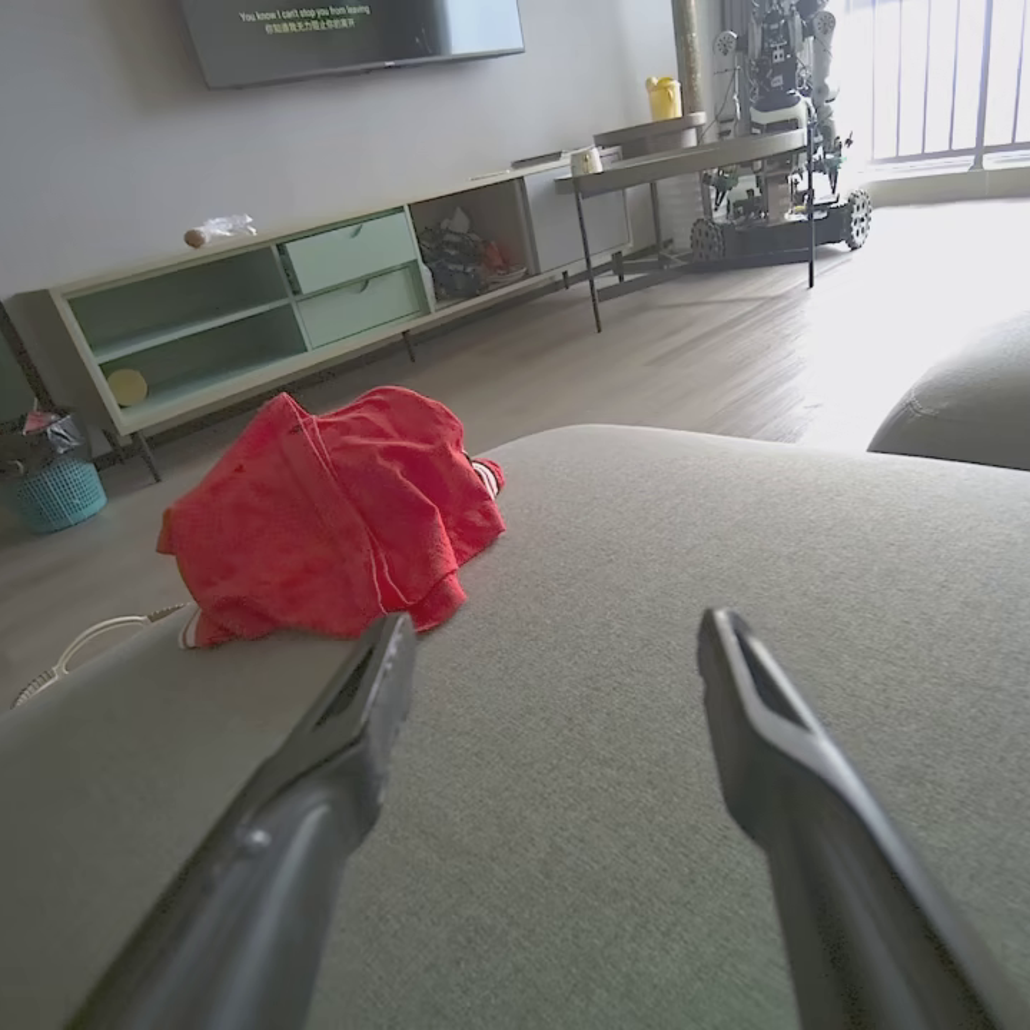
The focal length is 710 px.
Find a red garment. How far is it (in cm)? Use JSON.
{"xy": [324, 534], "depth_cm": 34.4}
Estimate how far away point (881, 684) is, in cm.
22.4
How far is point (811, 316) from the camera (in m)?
2.01
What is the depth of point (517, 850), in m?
0.20
